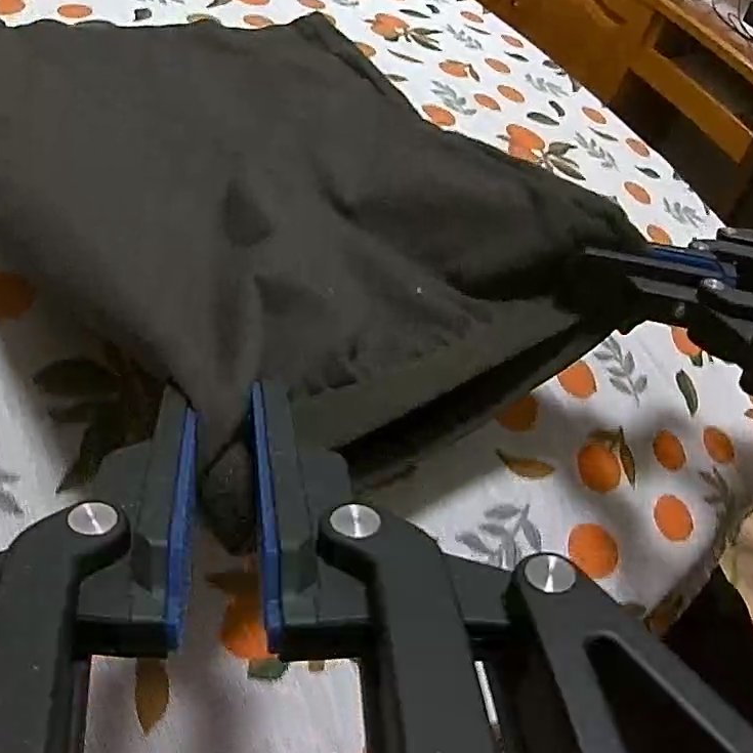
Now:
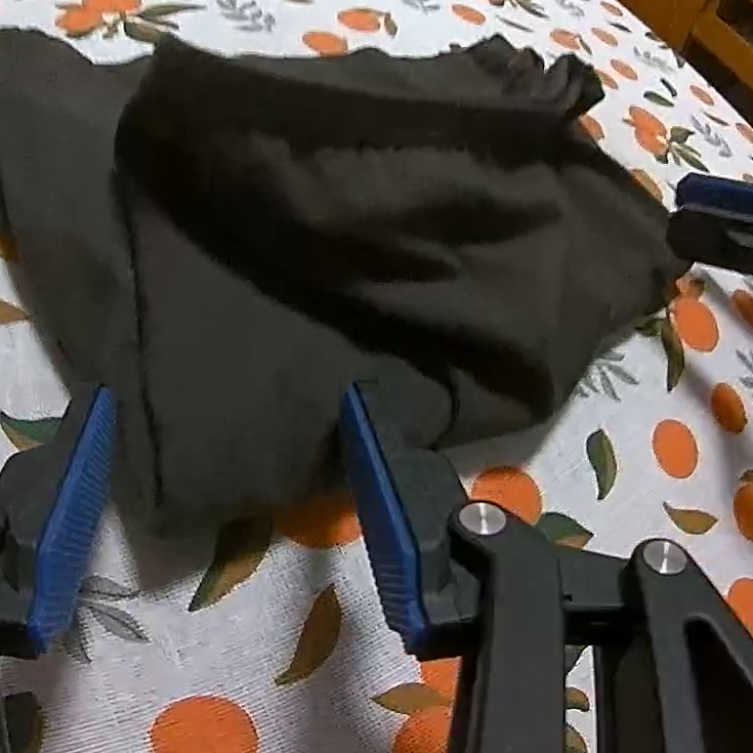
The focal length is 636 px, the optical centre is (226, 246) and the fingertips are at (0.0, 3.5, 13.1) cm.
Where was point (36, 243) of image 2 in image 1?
out of view
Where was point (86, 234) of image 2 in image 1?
[15, 220]
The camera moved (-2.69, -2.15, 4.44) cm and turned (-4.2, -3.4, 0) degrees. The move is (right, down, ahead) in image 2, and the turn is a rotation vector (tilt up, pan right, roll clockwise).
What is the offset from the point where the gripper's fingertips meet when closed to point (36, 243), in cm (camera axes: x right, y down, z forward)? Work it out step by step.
Same point in image 1: out of view, so can't triangulate
Estimated depth ≈ 15.2 cm
Right of the camera ≈ -4.7 cm
Down from the camera ≈ -0.1 cm
From the fingertips = (right, down, depth) − fingertips = (-4.7, -0.1, 15.2) − (0.0, 3.5, 13.1) = (-4.7, -3.6, 2.1) cm
Between the fingers? no
